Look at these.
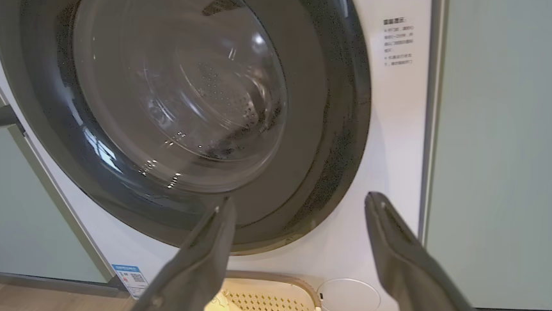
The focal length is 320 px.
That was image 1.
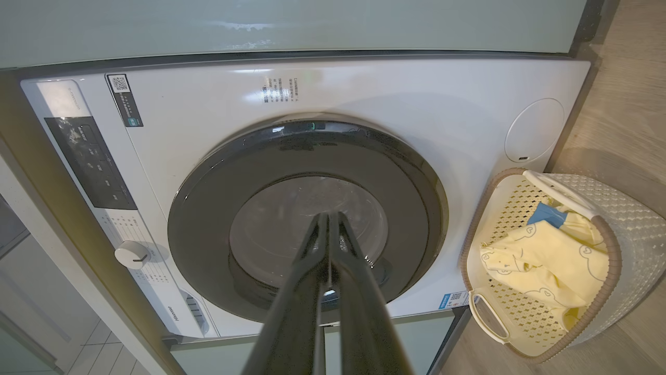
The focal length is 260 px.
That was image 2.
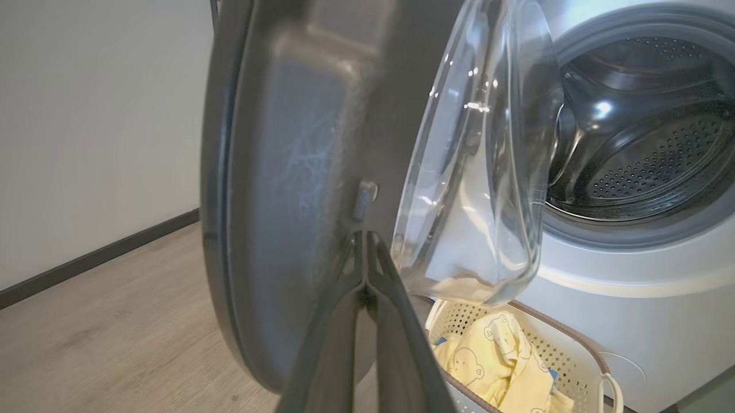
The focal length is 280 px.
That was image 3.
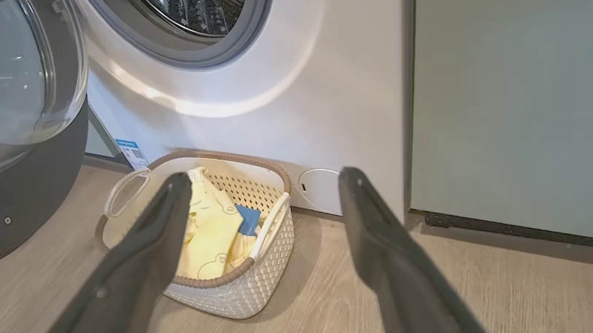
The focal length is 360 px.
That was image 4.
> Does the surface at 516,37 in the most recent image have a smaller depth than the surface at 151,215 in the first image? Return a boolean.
true
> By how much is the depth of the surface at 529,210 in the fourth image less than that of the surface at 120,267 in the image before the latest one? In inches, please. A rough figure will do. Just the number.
11
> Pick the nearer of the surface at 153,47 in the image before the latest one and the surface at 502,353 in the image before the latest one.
surface at 502,353 in the image before the latest one
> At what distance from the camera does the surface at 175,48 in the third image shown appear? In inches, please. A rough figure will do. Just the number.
29
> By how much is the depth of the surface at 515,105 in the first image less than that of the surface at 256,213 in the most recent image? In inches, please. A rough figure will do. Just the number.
10
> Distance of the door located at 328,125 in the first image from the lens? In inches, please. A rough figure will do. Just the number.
13
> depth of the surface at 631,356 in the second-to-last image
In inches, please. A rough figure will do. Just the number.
18
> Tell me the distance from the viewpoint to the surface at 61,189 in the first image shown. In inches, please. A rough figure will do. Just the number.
23
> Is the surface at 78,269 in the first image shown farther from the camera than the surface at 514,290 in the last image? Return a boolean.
true
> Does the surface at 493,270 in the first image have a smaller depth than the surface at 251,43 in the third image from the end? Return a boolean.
false
